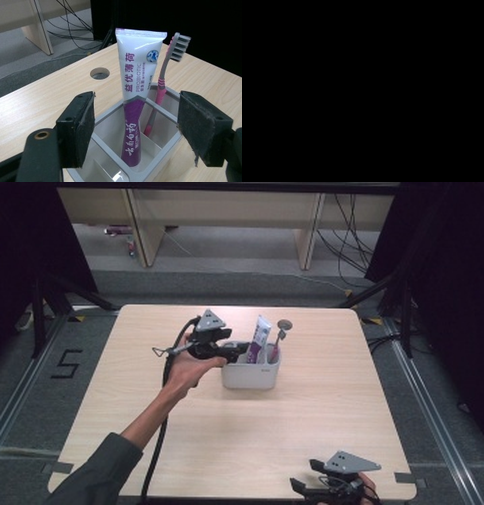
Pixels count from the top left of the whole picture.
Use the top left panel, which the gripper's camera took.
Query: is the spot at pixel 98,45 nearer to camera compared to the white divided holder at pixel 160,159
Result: Nope.
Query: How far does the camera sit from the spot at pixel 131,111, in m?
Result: Around 0.171 m.
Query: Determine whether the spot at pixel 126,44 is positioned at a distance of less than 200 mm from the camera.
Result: Yep.
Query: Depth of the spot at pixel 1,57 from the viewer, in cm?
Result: Around 157.1 cm.
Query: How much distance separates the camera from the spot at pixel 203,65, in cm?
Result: Around 44.7 cm.
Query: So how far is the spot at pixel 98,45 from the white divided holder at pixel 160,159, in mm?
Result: Around 1733 mm.
